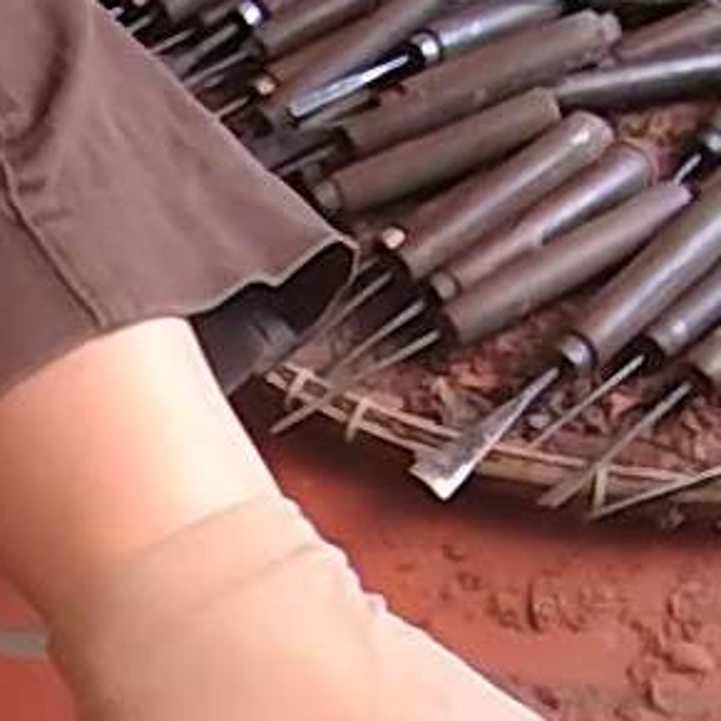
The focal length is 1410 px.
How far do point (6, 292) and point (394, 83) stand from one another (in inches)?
9.82

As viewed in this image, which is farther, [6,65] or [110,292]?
[6,65]

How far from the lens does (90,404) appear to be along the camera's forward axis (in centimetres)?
34.4

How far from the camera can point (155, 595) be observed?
1.022ft

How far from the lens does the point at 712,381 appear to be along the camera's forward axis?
49.9cm

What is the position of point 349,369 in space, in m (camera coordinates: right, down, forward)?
(-0.004, 0.003, 0.499)

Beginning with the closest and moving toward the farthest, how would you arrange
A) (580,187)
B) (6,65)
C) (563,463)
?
1. (6,65)
2. (563,463)
3. (580,187)

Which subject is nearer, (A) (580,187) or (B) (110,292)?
(B) (110,292)

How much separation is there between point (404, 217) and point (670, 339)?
10.8 centimetres

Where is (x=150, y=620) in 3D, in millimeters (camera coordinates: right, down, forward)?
(-45, 55, 308)

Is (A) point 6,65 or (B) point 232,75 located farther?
(B) point 232,75

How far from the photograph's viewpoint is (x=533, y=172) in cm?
53.2

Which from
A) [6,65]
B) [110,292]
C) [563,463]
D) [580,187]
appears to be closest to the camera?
[110,292]

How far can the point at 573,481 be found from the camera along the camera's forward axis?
0.461 m

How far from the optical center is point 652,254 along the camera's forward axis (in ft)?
1.712

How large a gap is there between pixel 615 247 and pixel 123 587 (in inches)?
11.03

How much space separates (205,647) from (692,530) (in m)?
0.229

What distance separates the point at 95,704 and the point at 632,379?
0.881ft

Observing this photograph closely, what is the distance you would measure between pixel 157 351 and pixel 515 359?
187 millimetres

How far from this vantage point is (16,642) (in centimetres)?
43.7

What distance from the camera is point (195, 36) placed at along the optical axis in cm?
60.1

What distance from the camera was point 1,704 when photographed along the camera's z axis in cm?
44.1

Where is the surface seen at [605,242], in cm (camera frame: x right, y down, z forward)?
(9.2, -4.5, 53.2)
